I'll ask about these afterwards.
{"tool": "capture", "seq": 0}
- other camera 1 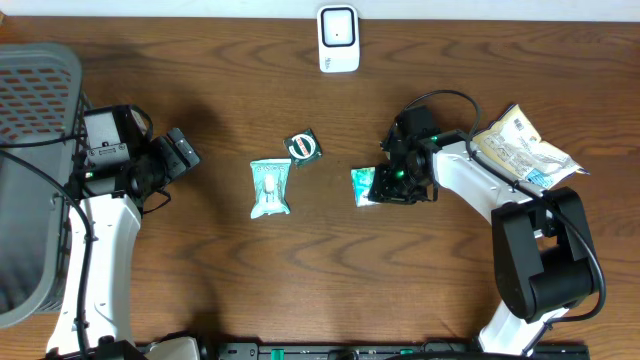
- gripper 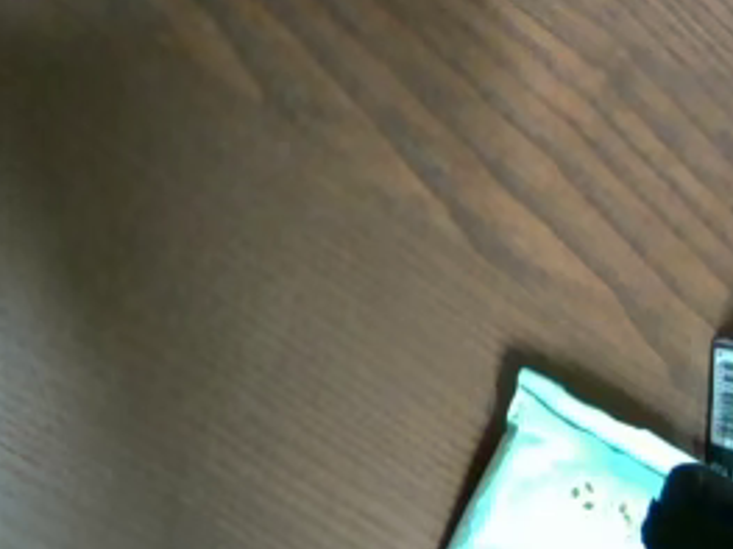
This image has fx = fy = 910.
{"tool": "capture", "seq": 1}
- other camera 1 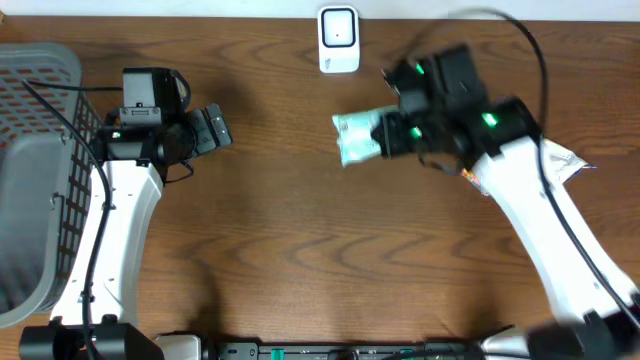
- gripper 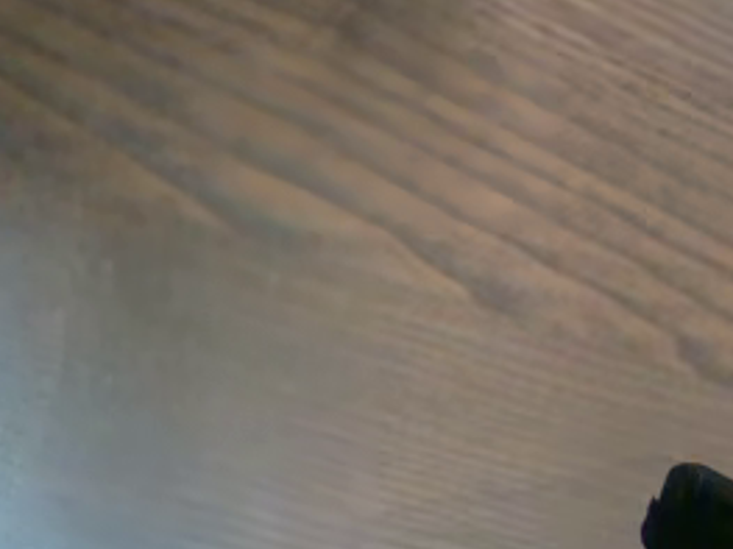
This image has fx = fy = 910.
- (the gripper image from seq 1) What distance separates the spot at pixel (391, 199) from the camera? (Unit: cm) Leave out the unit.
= 29.3
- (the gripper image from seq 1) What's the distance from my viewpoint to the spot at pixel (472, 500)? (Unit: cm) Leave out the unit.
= 30.9
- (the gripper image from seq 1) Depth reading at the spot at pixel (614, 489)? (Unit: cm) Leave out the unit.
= 33.0
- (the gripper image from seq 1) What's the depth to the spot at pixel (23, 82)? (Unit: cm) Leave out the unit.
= 24.6
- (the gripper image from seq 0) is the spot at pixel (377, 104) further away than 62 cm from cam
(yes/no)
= no
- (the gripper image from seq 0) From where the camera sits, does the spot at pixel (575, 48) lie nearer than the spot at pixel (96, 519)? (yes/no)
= no
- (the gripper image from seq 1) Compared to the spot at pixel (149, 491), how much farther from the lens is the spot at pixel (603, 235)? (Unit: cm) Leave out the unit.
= 5.6
